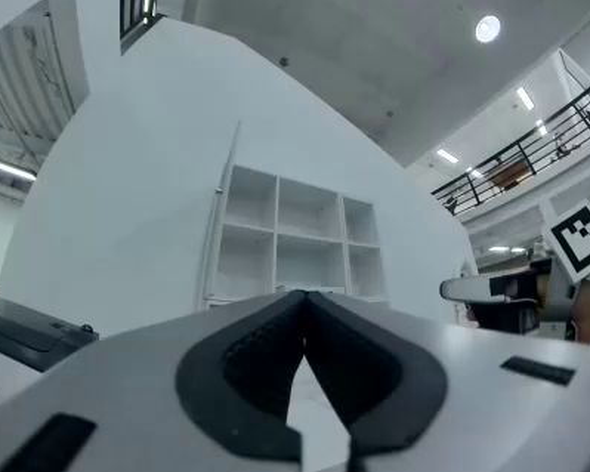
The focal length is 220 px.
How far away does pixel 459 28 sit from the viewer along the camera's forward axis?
2706 millimetres

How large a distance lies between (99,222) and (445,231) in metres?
3.07

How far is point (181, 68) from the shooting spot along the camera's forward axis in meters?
1.34

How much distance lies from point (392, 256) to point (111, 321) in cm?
186.5

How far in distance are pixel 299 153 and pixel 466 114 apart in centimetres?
530.0

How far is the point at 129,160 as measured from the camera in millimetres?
1050

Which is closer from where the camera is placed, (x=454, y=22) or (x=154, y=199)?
(x=154, y=199)

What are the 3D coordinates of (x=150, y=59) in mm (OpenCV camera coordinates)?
(-1174, -1315, 1228)

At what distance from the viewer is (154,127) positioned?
3.797 feet

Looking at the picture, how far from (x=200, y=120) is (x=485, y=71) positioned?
624.8 cm

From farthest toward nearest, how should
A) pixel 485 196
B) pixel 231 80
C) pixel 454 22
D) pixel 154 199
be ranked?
pixel 485 196, pixel 454 22, pixel 231 80, pixel 154 199

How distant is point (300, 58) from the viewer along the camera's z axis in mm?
3911

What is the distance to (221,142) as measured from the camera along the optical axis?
4.434 ft

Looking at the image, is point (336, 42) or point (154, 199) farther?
point (336, 42)

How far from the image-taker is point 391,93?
4.57 m

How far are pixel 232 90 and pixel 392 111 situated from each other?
203.77 inches

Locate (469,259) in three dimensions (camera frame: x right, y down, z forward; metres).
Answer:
(2.175, 0.392, 2.448)

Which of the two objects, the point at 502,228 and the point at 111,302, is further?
the point at 502,228

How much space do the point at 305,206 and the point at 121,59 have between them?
5.954 ft

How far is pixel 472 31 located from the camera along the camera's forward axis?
8.753ft

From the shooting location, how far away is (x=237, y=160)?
1374 millimetres

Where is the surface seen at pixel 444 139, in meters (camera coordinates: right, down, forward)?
(3.974, -2.368, 4.847)

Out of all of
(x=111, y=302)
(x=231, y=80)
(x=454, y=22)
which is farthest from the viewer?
(x=454, y=22)
